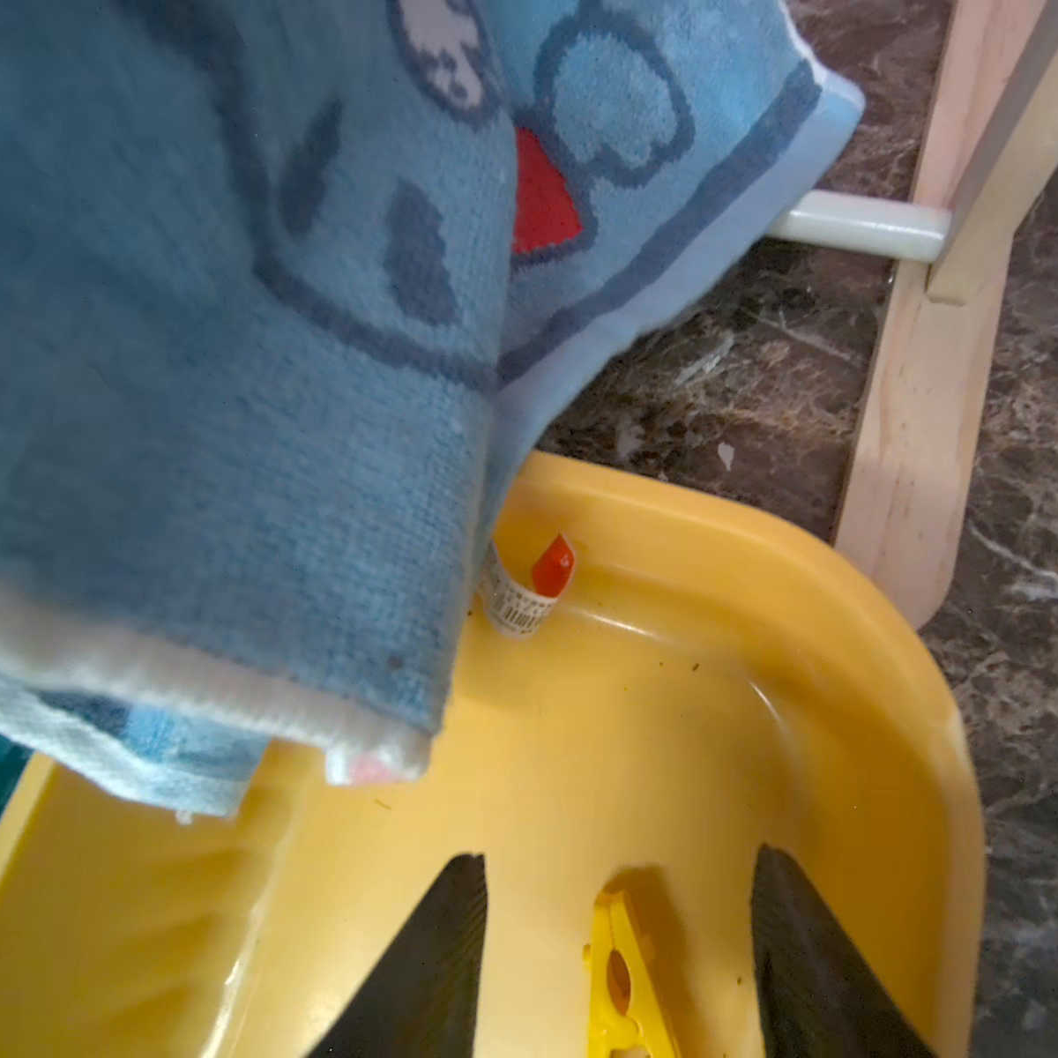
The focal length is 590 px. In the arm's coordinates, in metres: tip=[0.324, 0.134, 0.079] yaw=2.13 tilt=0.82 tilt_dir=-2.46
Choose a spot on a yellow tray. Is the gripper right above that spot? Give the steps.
Yellow tray: at (719, 707)
Spot straight below the gripper: (640, 844)
Error right in the image ≈ 0.020 m
Error up in the image ≈ 0.031 m
Image right, in the arm's axes = (cos(yaw), sin(yaw)) = (cos(2.13), sin(2.13)) = (-0.531, 0.848)
Image up, in the arm's axes = (-sin(yaw), cos(yaw)) = (-0.848, -0.531)
Move = error right × image right + error up × image up = 0.020 × (-0.531, 0.848) + 0.031 × (-0.848, -0.531) = (-0.037, 0.000) m
Target = tip + move = (0.324, 0.134) + (-0.037, 0.000) = (0.287, 0.134) m
Length of the move = √((-0.037)² + 0.000²) = 0.037 m
Lined up (within 0.02 m)? 0.037 ≥ 0.02, so no
